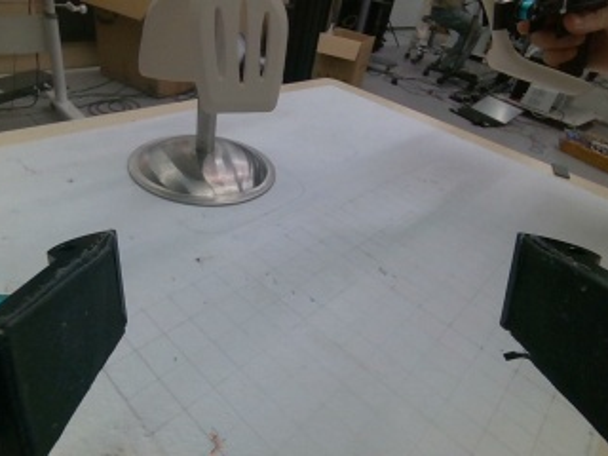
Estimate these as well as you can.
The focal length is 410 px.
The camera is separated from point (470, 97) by 336.2 centimetres.
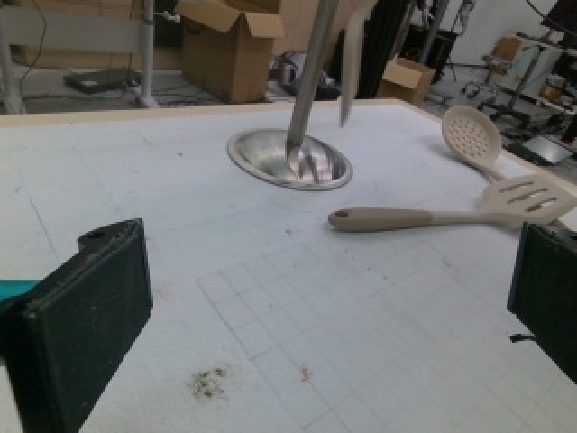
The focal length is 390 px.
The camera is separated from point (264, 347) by 23.8 centimetres.
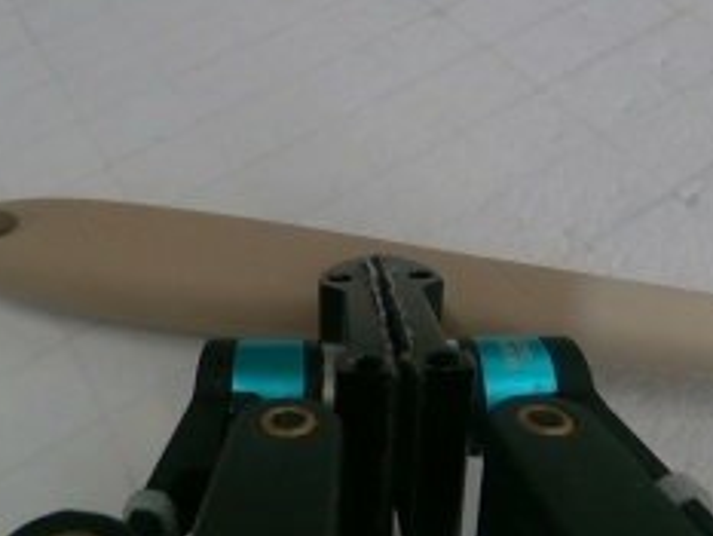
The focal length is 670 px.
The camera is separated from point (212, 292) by 10.2 centimetres.
